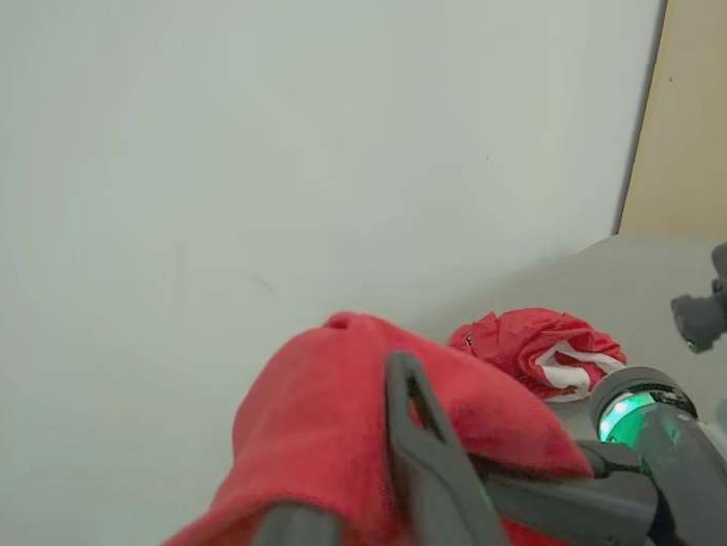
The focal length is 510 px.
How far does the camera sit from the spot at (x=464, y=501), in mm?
68
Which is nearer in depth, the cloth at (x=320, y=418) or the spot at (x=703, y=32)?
cloth at (x=320, y=418)
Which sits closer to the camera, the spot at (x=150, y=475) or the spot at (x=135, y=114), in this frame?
spot at (x=135, y=114)
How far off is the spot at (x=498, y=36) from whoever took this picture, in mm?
942
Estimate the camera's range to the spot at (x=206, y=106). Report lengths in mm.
562
